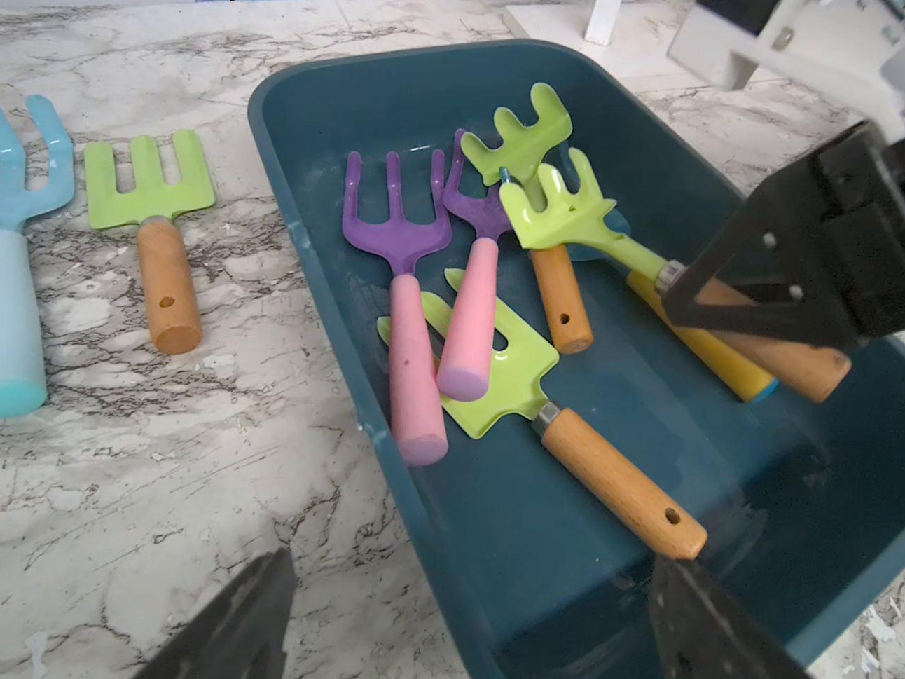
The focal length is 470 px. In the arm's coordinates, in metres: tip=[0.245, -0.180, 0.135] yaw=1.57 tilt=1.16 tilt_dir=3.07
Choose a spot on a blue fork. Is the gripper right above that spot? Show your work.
Blue fork: pixel (8, 382)
Spot straight below the gripper: (426, 647)
Offset right in the image ≈ -0.187 m
Offset up in the image ≈ 0.085 m
Image right, in the arm's axes = (cos(yaw), sin(yaw)) = (cos(1.57), sin(1.57)) = (0.001, 1.000)
Image up, in the arm's axes = (-sin(yaw), cos(yaw)) = (-1.000, 0.001)
Move = offset right × image right + offset up × image up = -0.187 × (0.001, 1.000) + 0.085 × (-1.000, 0.001) = (-0.085, -0.187) m
Goal = tip + move = (0.245, -0.180) + (-0.085, -0.187) = (0.160, -0.367) m
Length of the move = √((-0.085)² + (-0.187)²) = 0.205 m
Lined up (within 0.02 m)? 0.205 ≥ 0.02, so no
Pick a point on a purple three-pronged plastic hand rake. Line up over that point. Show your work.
Purple three-pronged plastic hand rake: pixel (400, 239)
Spot straight below the gripper: (426, 647)
Offset right in the image ≈ -0.028 m
Offset up in the image ≈ 0.199 m
Image right, in the arm's axes = (cos(yaw), sin(yaw)) = (cos(1.57), sin(1.57)) = (0.001, 1.000)
Image up, in the arm's axes = (-sin(yaw), cos(yaw)) = (-1.000, 0.001)
Move = offset right × image right + offset up × image up = -0.028 × (0.001, 1.000) + 0.199 × (-1.000, 0.001) = (-0.199, -0.028) m
Goal = tip + move = (0.245, -0.180) + (-0.199, -0.028) = (0.046, -0.208) m
Length of the move = √((-0.199)² + (-0.028)²) = 0.201 m
Lined up before the move (within 0.02 m)? 0.201 ≥ 0.02, so no
